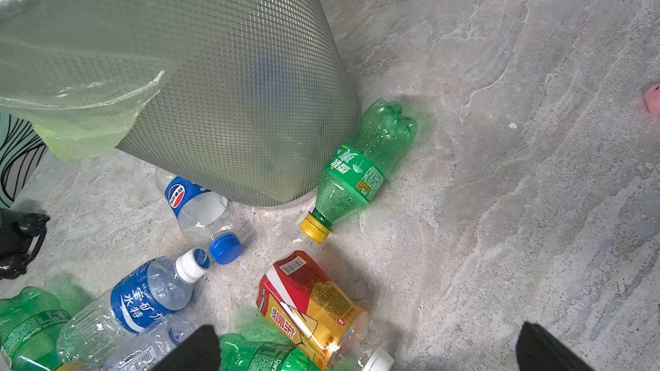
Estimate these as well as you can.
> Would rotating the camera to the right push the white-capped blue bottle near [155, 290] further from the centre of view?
yes
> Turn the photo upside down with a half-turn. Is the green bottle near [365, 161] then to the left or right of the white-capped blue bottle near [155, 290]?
left
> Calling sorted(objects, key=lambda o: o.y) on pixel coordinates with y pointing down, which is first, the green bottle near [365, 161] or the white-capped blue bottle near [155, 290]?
the green bottle
